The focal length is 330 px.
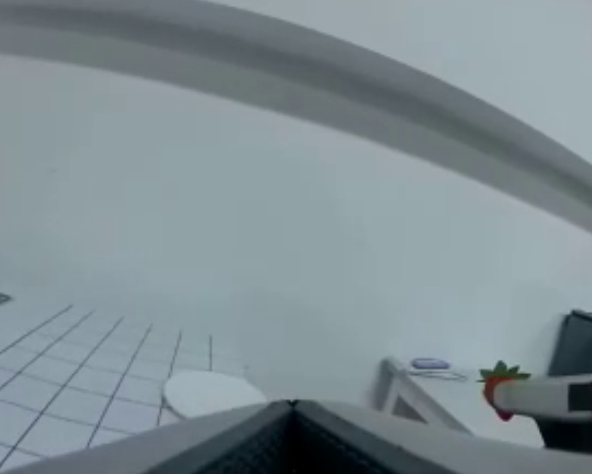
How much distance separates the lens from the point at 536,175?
3.107ft

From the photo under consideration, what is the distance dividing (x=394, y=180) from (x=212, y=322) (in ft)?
1.941

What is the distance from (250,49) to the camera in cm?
77.0

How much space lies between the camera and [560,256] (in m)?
0.982

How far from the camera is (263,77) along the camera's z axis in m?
0.781

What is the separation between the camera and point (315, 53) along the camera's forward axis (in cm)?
74.4

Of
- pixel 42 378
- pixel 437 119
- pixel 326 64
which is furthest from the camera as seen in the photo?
pixel 437 119

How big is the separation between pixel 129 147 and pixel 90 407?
59.6cm

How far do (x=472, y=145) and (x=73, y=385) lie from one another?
108.3 centimetres

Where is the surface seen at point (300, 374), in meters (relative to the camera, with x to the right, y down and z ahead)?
(0.011, 0.362, 0.824)

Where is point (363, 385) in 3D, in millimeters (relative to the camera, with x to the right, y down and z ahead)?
(189, 415, 859)

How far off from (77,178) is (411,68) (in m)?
0.833

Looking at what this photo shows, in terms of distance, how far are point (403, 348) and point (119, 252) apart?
78.9 cm

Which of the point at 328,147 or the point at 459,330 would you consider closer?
the point at 328,147

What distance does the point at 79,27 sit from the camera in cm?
69.1

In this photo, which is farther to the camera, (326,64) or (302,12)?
(326,64)

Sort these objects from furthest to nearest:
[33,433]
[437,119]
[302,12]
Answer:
[437,119], [302,12], [33,433]

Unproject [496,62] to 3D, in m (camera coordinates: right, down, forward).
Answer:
(0.533, -0.470, 0.744)

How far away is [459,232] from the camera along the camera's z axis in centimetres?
89.4

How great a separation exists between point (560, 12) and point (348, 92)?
0.825m

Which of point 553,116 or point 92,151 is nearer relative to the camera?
point 92,151

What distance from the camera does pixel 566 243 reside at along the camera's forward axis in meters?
0.987

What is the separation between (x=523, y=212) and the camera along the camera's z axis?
36.98 inches
